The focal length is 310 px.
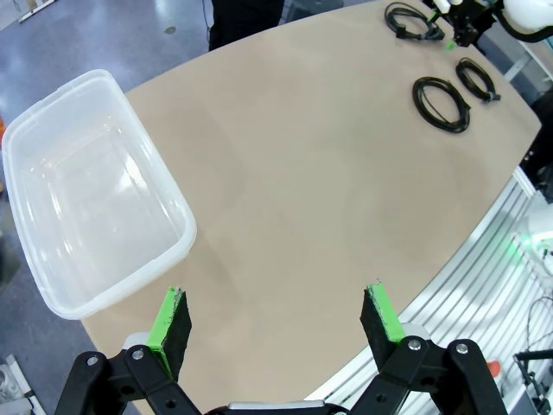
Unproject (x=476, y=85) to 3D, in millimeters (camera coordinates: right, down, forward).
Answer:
(515, -328, 644)

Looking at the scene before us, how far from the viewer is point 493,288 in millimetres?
641

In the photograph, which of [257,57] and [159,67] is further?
[159,67]

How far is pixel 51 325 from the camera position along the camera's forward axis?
105.6cm

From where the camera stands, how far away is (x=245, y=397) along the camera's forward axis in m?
0.379

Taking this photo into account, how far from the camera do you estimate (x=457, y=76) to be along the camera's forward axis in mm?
670

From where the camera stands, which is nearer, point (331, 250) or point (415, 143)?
point (331, 250)

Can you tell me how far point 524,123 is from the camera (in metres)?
0.664

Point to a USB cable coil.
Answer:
(441, 103)

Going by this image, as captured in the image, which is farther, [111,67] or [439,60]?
[111,67]

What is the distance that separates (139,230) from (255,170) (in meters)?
0.203

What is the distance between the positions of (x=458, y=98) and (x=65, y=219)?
83.7cm

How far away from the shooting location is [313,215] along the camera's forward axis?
483 millimetres

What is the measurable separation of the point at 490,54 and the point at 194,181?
286.0cm

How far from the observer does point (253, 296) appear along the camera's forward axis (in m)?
0.430

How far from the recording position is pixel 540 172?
1719 mm

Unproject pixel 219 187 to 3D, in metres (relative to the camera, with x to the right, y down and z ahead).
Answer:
(-0.087, -0.039, 0.480)

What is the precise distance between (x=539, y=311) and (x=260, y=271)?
824 mm

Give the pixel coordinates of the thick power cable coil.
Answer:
(414, 19)

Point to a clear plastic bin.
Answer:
(186, 228)
